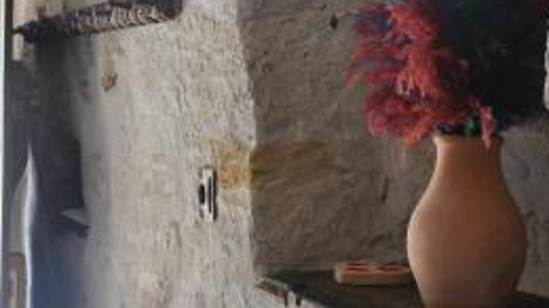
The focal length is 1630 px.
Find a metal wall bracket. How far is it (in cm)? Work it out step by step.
Pixel: (106, 15)
Endpoints: (15, 32), (180, 1)
Apparent span = sqrt((180 - 15)^2 + (32 - 1)^2) = 168 px
Physical span ≈ 33.8 cm
Depth = focal length * physical span / apparent span = 1630 * 33.8 / 168 = 327.9 cm
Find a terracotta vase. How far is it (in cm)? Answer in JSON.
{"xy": [467, 235], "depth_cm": 243.4}
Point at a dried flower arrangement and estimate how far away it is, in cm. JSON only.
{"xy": [455, 39], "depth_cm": 246.6}
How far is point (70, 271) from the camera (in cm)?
416.8
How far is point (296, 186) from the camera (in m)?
2.97
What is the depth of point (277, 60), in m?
2.96
